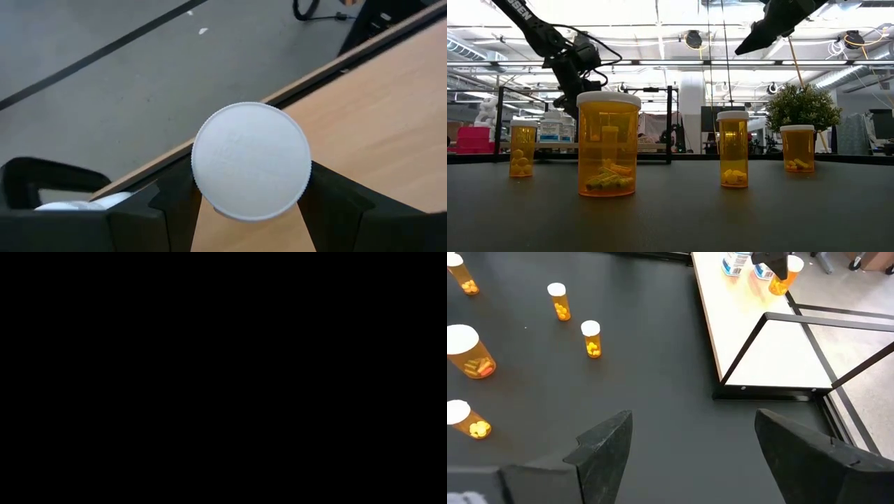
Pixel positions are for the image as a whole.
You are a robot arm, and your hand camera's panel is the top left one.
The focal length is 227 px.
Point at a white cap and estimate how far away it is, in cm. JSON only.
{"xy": [252, 161], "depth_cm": 8.1}
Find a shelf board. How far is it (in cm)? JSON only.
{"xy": [391, 119], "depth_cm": 15.6}
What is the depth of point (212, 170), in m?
0.082
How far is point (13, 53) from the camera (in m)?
1.520
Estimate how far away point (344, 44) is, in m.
0.807
